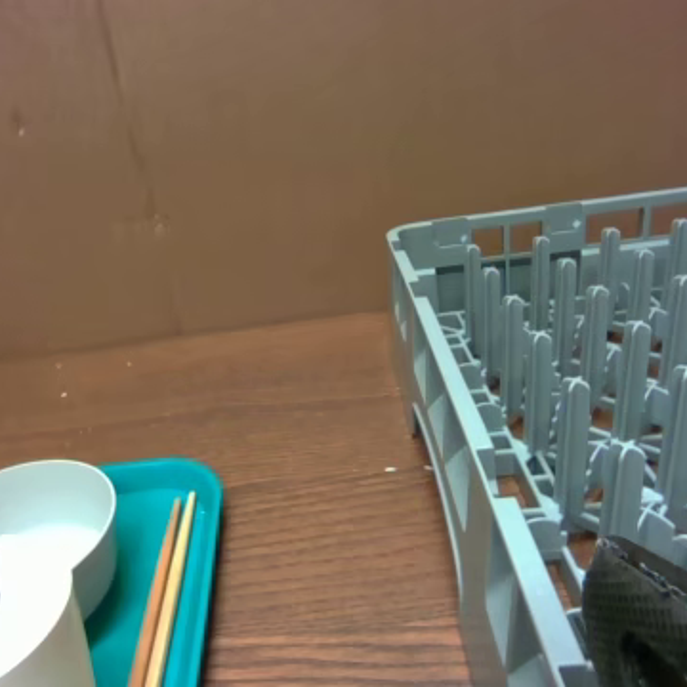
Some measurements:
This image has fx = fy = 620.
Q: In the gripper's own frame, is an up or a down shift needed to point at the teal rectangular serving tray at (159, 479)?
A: down
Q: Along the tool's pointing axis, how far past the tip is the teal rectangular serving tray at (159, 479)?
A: 264 mm
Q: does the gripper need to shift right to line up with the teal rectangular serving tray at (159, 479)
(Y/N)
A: N
